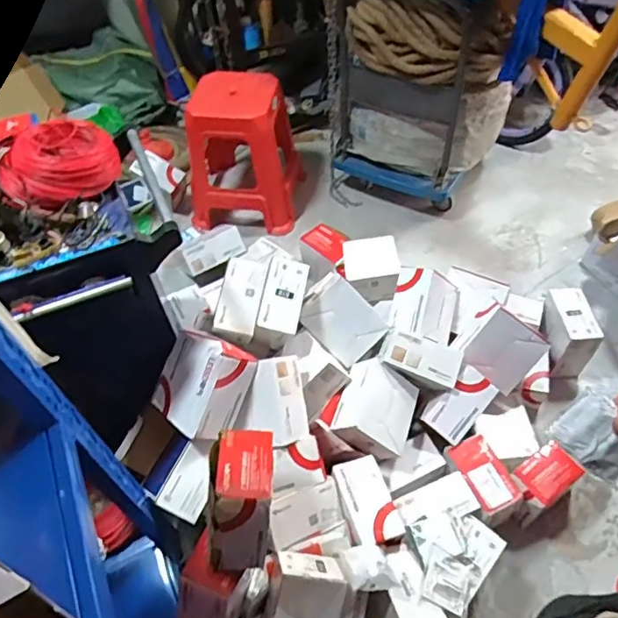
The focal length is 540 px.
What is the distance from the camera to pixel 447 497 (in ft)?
4.31

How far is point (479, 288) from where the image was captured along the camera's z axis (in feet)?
5.21

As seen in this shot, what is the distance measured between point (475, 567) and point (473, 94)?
152.8 centimetres

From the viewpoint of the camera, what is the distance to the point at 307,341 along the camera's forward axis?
1433mm

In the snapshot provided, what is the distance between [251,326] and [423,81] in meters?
1.15

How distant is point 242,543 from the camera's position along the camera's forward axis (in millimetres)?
969

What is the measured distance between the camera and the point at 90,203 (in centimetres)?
103.7

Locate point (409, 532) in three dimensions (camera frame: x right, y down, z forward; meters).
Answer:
(0.227, 0.502, 1.228)

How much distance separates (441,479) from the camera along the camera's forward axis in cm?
135.1

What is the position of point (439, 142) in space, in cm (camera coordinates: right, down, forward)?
(49.1, -62.6, 202.5)

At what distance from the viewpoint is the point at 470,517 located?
1243mm

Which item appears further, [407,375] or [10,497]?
[407,375]

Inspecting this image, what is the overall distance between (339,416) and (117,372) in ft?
1.79

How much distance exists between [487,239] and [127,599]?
5.646 feet

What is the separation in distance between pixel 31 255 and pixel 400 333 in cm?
86.5

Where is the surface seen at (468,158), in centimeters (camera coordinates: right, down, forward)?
(65.1, -61.5, 219.8)

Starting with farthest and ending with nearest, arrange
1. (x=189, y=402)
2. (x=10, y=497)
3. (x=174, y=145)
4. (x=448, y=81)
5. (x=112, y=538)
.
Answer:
(x=174, y=145)
(x=448, y=81)
(x=112, y=538)
(x=189, y=402)
(x=10, y=497)

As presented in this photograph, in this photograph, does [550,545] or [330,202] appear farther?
[330,202]

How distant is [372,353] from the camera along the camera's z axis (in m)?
1.48

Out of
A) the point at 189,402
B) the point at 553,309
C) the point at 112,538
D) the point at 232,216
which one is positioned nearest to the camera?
the point at 189,402

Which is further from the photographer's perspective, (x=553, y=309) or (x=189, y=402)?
(x=553, y=309)

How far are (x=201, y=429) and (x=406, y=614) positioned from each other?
554 mm

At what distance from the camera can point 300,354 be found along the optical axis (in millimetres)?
1444
